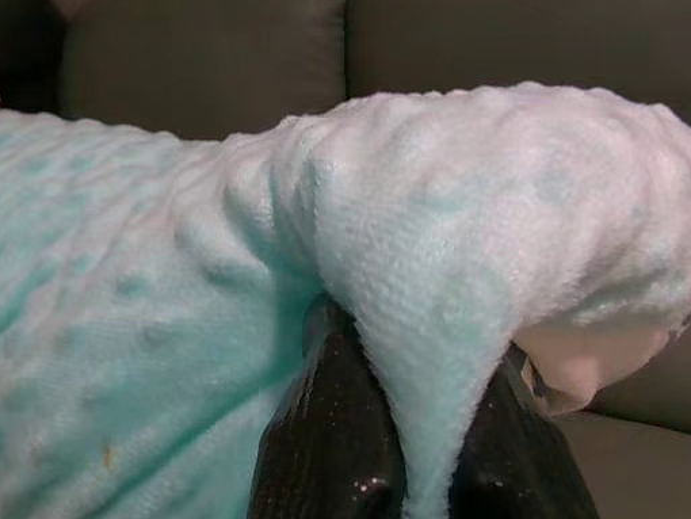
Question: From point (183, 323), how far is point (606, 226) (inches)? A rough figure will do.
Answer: approximately 3 inches

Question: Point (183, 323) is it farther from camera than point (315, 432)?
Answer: yes

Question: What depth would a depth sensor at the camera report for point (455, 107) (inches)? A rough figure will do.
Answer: approximately 4 inches

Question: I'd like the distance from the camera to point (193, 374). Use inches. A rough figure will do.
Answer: approximately 4 inches

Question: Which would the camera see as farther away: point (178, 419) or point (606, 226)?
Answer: point (178, 419)

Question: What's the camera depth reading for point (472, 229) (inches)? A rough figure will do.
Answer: approximately 3 inches

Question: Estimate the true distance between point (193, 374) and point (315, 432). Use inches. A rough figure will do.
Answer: approximately 2 inches

